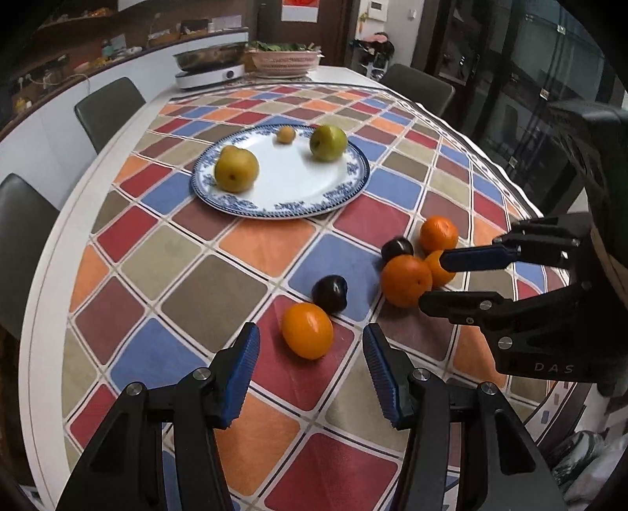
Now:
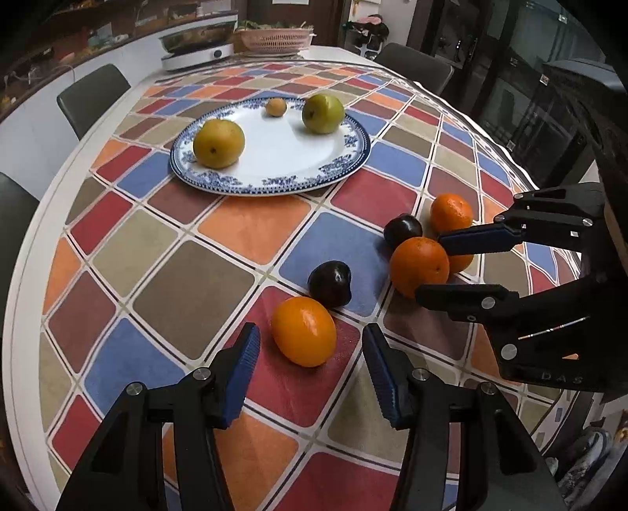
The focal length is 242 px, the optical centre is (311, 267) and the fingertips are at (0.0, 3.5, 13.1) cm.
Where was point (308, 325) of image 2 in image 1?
[311, 325]
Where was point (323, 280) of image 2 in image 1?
[324, 290]
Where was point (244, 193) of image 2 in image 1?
[259, 216]
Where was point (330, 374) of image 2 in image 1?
[328, 366]
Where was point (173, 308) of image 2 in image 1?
[198, 311]
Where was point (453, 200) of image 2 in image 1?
[440, 222]
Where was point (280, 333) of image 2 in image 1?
[287, 331]
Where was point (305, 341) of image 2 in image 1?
[308, 338]
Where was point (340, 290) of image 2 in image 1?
[338, 299]
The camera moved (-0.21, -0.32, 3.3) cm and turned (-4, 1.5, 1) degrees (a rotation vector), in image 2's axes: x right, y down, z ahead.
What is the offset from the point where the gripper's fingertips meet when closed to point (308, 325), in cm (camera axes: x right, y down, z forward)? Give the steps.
Match in image 1: (311, 325)
Lens distortion: small
Corrected for the turn = (311, 325) rotated by (4, -1.5, -1) degrees = (306, 307)
Parallax in y = 307 − 325 = -18 px
Pixels from centre = 307 − 267 = 40 px
Depth = (focal length × move down − pixels from centre × move ahead) / parallax = (242 × (-0.32) − 40 × 3.3) / (-18) = (-77.44 − 132) / (-18) = -209.44 / (-18) = 11.6 cm
Right of the camera = (x − centre x) × depth / focal length = (308 − 311) × 11.6 / 242 = -0.1 cm
Down from the camera = (y − centre y) × depth / focal length = (325 − 267) × 11.6 / 242 = 2.8 cm
From the fingertips = (right, down, depth) − fingertips = (-0.1, 2.8, 11.6) − (0.0, 3.5, 13.1) = (-0.1, -0.7, -1.5) cm
Is that point where the fingertips would close? yes
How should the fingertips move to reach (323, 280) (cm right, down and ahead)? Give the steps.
Match in image 1: (324, 290)
Lens distortion: small
Corrected for the turn = (324, 290) rotated by (4, -1.5, -1) degrees = (318, 273)
Parallax in y = 273 − 280 = -7 px, too small to triangulate
Depth ≈ 13.7 cm
Right of the camera = (x − centre x) × depth / focal length = (323 − 311) × 13.7 / 242 = 0.7 cm
Down from the camera = (y − centre y) × depth / focal length = (280 − 267) × 13.7 / 242 = 0.7 cm
From the fingertips = (right, down, depth) − fingertips = (0.7, 0.7, 13.7) − (0.0, 3.5, 13.1) = (0.7, -2.8, 0.6) cm
Is that point where the fingertips would close? no
